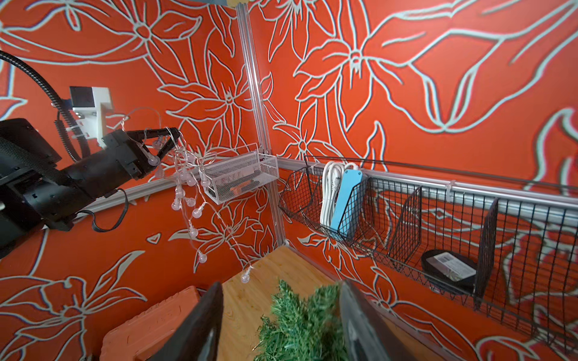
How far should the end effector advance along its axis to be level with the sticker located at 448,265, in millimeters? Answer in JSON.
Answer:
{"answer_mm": 192}
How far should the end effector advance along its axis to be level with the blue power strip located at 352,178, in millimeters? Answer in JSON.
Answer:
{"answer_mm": 378}
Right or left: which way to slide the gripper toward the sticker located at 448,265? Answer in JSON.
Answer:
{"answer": "right"}
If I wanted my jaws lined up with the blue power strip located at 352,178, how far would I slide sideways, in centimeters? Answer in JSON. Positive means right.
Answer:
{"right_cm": 16.6}
